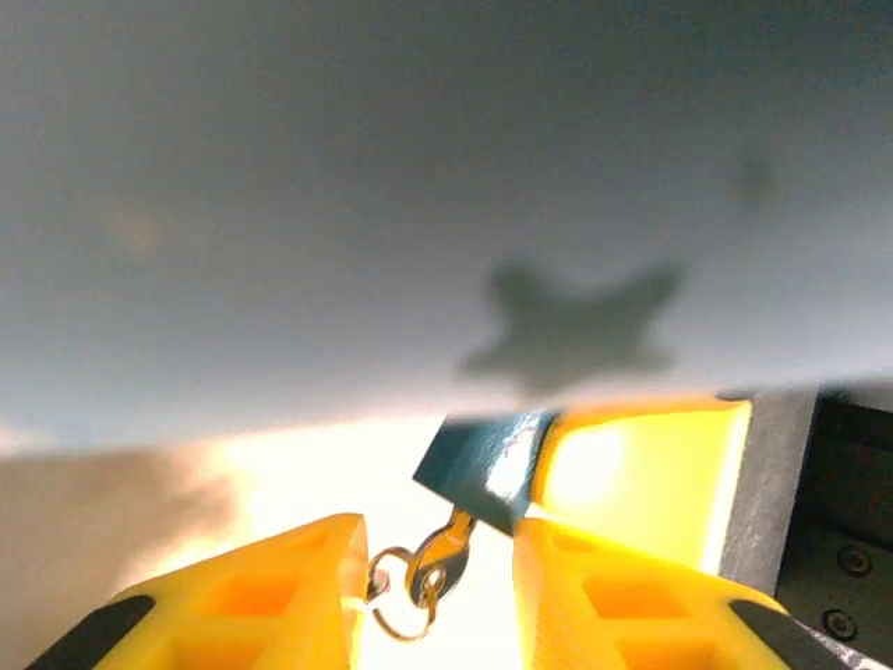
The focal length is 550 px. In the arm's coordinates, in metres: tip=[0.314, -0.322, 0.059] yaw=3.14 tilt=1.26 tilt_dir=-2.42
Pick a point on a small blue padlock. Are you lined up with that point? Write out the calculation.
Small blue padlock: pixel (489, 468)
Going straight down, the gripper lands at: (242, 526)
Gap right in the image ≈ -0.007 m, after correcting for the viewing angle (in raw pixels, the point is right of the landing spot)
Gap up in the image ≈ 0.012 m
Image right, in the arm's axes = (cos(yaw), sin(yaw)) = (cos(3.14), sin(3.14)) = (-1.000, 0.002)
Image up, in the arm's axes = (-sin(yaw), cos(yaw)) = (-0.002, -1.000)
Move = gap right × image right + gap up × image up = -0.007 × (-1.000, 0.002) + 0.012 × (-0.002, -1.000) = (0.007, -0.012) m
New position = tip + move = (0.314, -0.322) + (0.007, -0.012) = (0.321, -0.334) m
Distance to move = √(0.007² + (-0.012)²) = 0.014 m
Lined up (within 0.02 m)? 0.014 < 0.02, so yes
